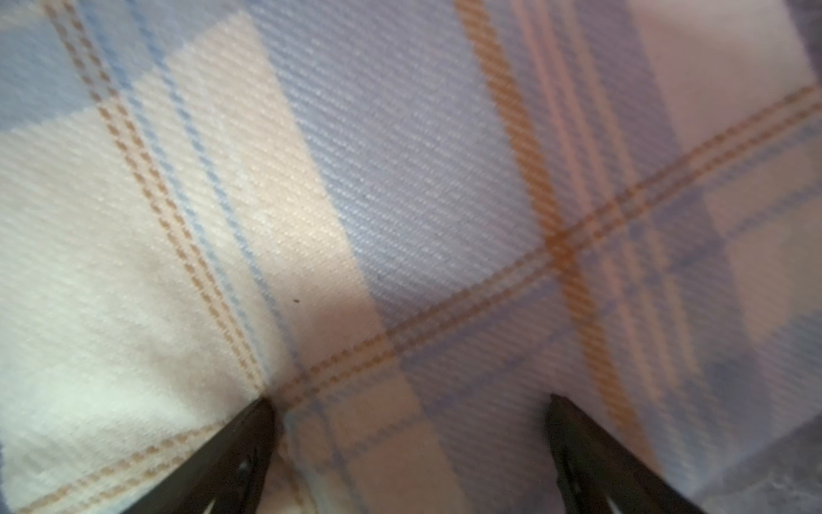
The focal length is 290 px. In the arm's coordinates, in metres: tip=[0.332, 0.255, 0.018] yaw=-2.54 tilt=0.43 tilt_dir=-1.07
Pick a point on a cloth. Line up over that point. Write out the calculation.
Cloth: pixel (403, 216)
Where the gripper would land: (406, 401)
Error right in the picture ~ -0.001 m
Error up in the picture ~ 0.062 m
Picture right, in the arm's axes = (cos(yaw), sin(yaw)) = (cos(-2.54), sin(-2.54)) = (-0.824, -0.566)
Picture up, in the arm's axes = (-sin(yaw), cos(yaw)) = (0.566, -0.824)
Move = error right * picture right + error up * picture up = -0.001 * (-0.824, -0.566) + 0.062 * (0.566, -0.824) = (0.036, -0.051) m
New position = tip + move = (0.332, 0.255) + (0.036, -0.051) = (0.368, 0.204) m
Length of the move = sqrt(0.036**2 + (-0.051)**2) = 0.062 m
Lined up already (within 0.02 m)? 0.062 >= 0.02, so no
